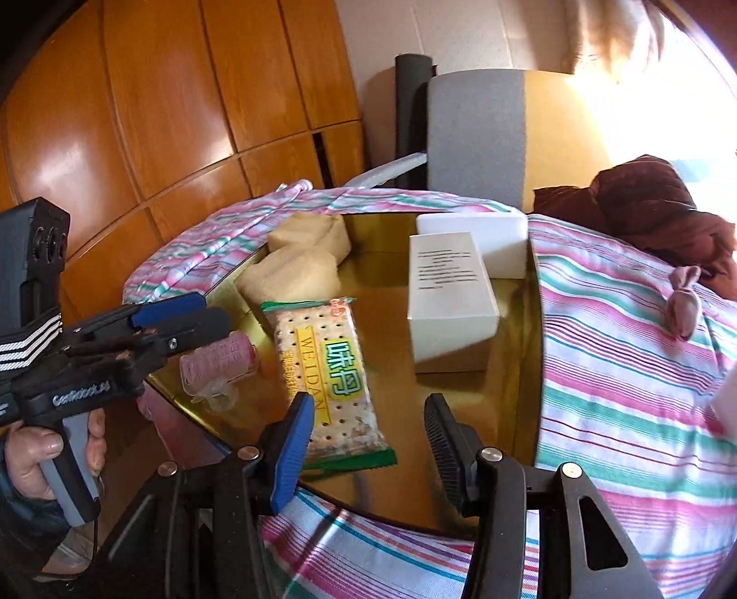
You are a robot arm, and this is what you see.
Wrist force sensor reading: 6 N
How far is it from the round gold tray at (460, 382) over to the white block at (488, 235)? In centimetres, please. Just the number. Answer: 12.4
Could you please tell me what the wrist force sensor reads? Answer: The wrist force sensor reads 6 N.
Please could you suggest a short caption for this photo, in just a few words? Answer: Grippers beside a tray of assorted items
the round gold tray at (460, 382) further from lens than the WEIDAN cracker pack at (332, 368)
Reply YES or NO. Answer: YES
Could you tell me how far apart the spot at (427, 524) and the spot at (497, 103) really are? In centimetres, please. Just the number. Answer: 104.5
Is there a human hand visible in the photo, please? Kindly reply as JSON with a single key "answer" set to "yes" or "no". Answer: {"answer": "yes"}
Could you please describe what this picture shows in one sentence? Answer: A gold-coloured tray holding a pack of crackers, white boxes, tan lumpy items and a pink item sits on a striped cloth, with black gripper jaws in front and another hand-held gripper on the left.
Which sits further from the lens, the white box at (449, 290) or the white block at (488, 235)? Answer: white block
